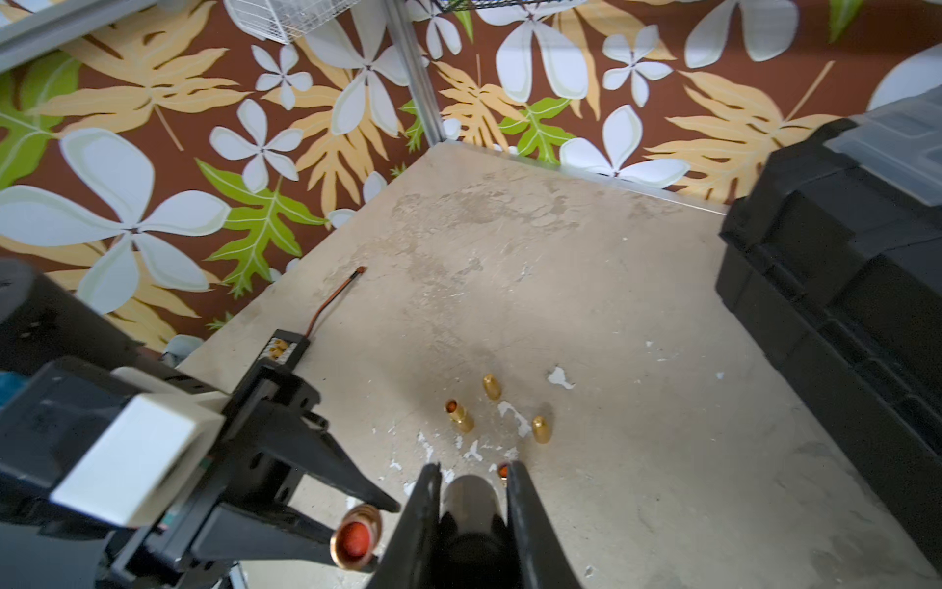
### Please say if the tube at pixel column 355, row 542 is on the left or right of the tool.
Left.

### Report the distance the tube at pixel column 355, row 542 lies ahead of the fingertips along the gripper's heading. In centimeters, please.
1.4 cm.

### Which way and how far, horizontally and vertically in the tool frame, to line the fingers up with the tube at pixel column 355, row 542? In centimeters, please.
Left by 4.6 cm and down by 5.3 cm.

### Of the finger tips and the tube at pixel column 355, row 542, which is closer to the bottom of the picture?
The tube at pixel column 355, row 542.

